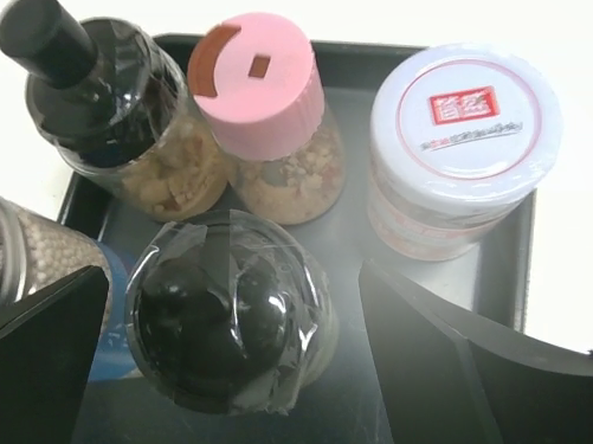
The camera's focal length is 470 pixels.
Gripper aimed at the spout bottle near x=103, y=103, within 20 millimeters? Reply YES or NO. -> NO.
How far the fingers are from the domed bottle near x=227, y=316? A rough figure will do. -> 22 millimeters.
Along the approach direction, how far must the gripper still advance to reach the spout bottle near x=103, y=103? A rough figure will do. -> 60 millimeters.
